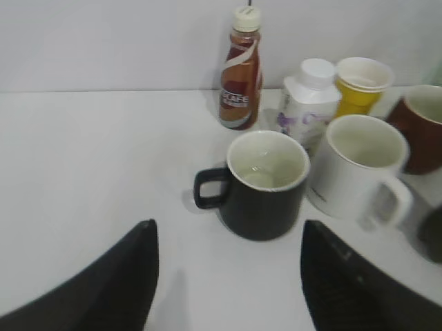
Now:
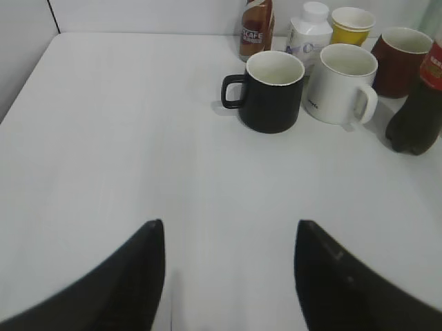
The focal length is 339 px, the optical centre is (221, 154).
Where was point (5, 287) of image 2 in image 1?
out of view
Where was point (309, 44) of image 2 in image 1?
[310, 114]
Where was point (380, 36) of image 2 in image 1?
[403, 99]
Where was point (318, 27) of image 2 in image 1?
[322, 93]
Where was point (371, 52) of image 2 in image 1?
[392, 119]
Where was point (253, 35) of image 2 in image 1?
[235, 98]
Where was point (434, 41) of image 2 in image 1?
out of view
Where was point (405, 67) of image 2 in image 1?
[437, 142]
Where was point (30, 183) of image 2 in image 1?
out of view
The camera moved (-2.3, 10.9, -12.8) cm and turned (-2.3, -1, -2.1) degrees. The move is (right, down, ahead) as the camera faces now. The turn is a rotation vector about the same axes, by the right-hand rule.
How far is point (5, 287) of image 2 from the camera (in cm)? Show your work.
Same point in image 1: out of view, so can't triangulate
Depth by eye ≈ 32.5 cm
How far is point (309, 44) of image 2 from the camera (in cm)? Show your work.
Same point in image 1: (310, 114)
Lens distortion: small
Corrected for the turn = (310, 114) rotated by (2.3, 1, 2.1) degrees = (319, 103)
Parallax in y = 103 - 44 = 59 px
Pixels from centre = 103 - 154 = -51 px
Depth = (focal length * move down - pixels from centre * move ahead) / parallax = (339 * 10.9 - (-51) * (-12.8)) / 59 = (3695.1 - 652.8) / 59 = 3042.3 / 59 = 51.6 cm
